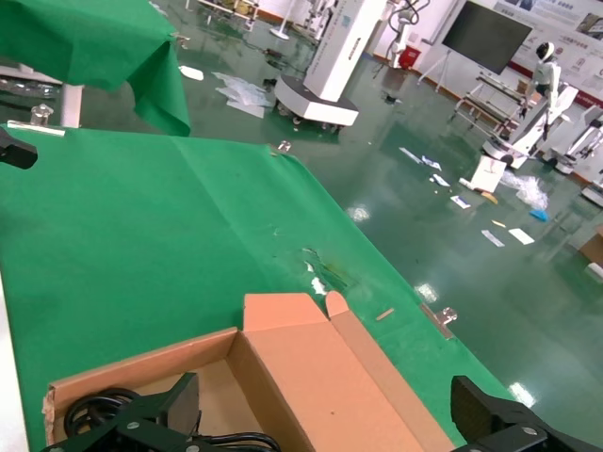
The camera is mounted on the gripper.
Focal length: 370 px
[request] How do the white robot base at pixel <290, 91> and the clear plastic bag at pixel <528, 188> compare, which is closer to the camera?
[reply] the white robot base
